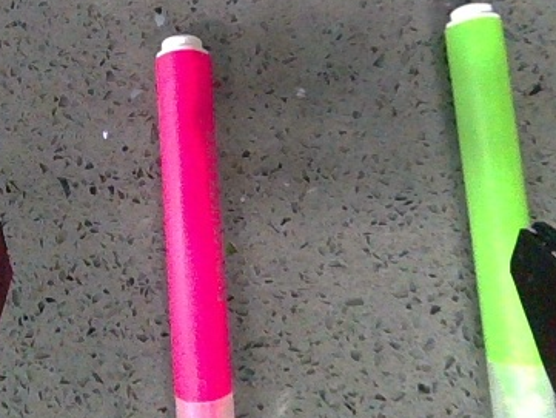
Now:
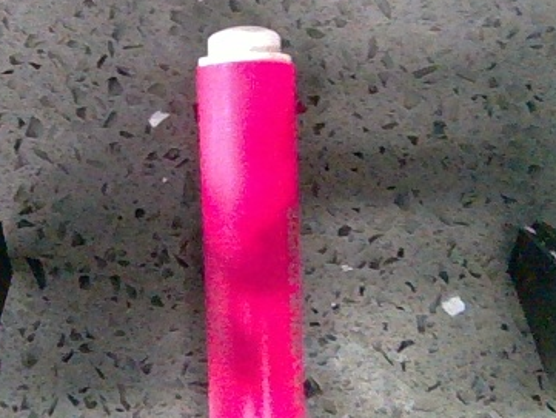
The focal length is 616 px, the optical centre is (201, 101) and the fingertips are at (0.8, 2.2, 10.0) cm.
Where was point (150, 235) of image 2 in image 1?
[131, 161]
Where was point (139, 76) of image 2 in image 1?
[124, 69]
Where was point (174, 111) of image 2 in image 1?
[144, 89]
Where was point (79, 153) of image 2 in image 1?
[90, 115]
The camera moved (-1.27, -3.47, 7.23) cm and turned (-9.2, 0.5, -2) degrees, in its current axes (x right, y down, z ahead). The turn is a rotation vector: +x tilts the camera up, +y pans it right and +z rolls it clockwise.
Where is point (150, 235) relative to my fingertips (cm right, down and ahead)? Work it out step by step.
Same point in image 1: (131, 161)
Lens distortion: small
Corrected for the turn = (131, 161) rotated by (9.2, -0.5, 2) degrees = (125, 59)
Shift in y = 59 - 235 = -176 px
Pixels from centre = 59 - 101 = -42 px
Depth = (focal length * move down - pixels from centre * move ahead) / shift = (616 * (-3.47) - (-42) * 7.23) / (-176) = (-2137.52 - (-303.66)) / (-176) = -1833.86 / (-176) = 10.4 cm
Right of the camera = (x - centre x) * depth / focal length = (150 - 201) * 10.4 / 616 = -0.9 cm
Down from the camera = (y - centre y) * depth / focal length = (235 - 101) * 10.4 / 616 = 2.3 cm
Offset = (right, down, depth) - fingertips = (-0.9, 2.3, 10.4) - (0.8, 2.2, 10.0) = (-1.7, 0.1, 0.4) cm
If I closed now, would that point be between the fingertips? yes
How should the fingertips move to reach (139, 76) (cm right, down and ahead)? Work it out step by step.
Same point in image 1: (124, 69)
Lens distortion: small
Corrected for the turn = (124, 69) rotated by (9.2, -0.5, 2) degrees = (120, -35)
Shift in y = -35 - 76 = -111 px
Pixels from centre = -35 - 101 = -136 px
Depth = (focal length * move down - pixels from centre * move ahead) / shift = (616 * (-3.47) - (-136) * 7.23) / (-111) = (-2137.52 - (-983.28)) / (-111) = -1154.24 / (-111) = 10.4 cm
Right of the camera = (x - centre x) * depth / focal length = (139 - 201) * 10.4 / 616 = -1.0 cm
Down from the camera = (y - centre y) * depth / focal length = (76 - 101) * 10.4 / 616 = -0.4 cm
Offset = (right, down, depth) - fingertips = (-1.0, -0.4, 10.4) - (0.8, 2.2, 10.0) = (-1.8, -2.6, 0.4) cm
If I closed now, would that point be between the fingertips? no
